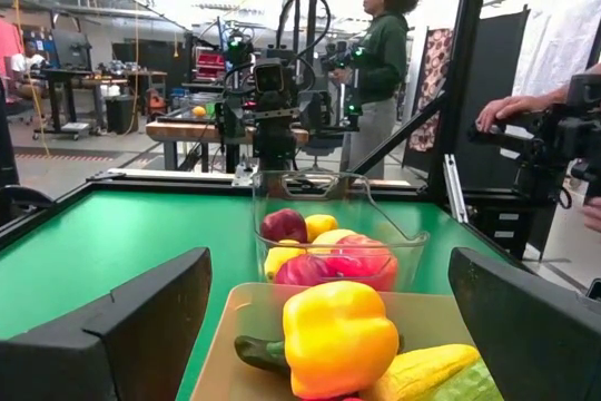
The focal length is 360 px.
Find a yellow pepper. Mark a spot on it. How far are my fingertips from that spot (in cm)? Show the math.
Where the fingertips would meet: at (335, 266), depth: about 11.0 cm
Yellow pepper: at (340, 332), depth: about 23.8 cm
Ahead = object depth - fingertip depth = 23.8 - 11.0 = 12.8 cm
Right of the fingertips: about 1.5 cm
Down from the fingertips: about 6.6 cm
Distance = sqrt(ahead^2 + right^2 + down^2) = sqrt(12.8^2 + 1.5^2 + 6.6^2) = 14.5 cm
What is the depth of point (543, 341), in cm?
7.2
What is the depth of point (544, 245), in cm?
266.0
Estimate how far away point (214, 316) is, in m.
0.381
